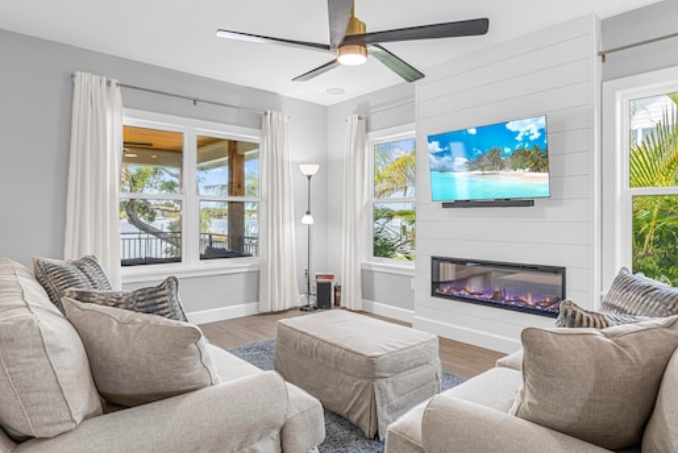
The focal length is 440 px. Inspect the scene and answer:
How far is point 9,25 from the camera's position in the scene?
3450 millimetres

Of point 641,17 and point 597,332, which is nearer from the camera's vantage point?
point 597,332

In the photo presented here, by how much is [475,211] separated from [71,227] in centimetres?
348

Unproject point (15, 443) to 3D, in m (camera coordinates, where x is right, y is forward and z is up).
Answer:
(-0.77, 1.08, -0.52)

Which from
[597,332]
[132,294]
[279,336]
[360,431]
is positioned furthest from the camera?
[279,336]

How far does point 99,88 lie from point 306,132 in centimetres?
235

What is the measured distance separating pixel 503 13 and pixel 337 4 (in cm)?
160

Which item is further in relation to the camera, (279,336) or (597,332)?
(279,336)

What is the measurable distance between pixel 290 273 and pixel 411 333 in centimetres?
283

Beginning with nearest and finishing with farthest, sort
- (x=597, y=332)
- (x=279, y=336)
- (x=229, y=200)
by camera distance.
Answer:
(x=597, y=332) → (x=279, y=336) → (x=229, y=200)

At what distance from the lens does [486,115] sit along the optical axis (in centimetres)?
375

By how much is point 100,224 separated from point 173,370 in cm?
309

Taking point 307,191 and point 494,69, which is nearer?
point 494,69

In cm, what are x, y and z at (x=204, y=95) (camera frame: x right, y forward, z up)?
(-142, 467, 139)

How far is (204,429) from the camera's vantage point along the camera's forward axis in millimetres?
1251

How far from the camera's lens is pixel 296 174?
5480 millimetres

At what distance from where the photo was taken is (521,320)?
3.53 m

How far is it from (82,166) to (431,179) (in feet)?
10.2

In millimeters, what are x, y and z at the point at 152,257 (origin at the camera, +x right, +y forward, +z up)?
(-1880, 4492, -309)

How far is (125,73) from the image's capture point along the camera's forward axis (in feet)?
13.5

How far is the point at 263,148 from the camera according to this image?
16.6 feet

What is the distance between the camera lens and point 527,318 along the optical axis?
3.51 meters

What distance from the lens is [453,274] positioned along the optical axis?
4.07 m
